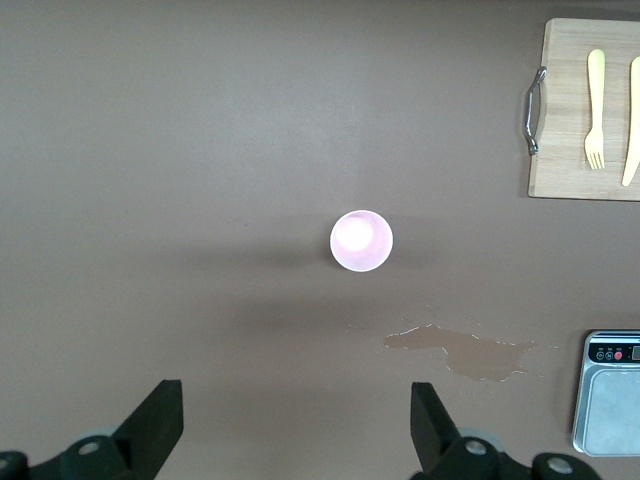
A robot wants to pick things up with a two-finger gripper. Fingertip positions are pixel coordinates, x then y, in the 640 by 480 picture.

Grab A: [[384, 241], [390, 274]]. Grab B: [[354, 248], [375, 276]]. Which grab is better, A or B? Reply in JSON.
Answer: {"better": "B", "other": "finger_hits_object"}

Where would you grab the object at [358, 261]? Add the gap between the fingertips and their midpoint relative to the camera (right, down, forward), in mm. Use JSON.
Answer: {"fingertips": [[337, 266], [384, 214]], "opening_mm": 90, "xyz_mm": [49, -5, 501]}

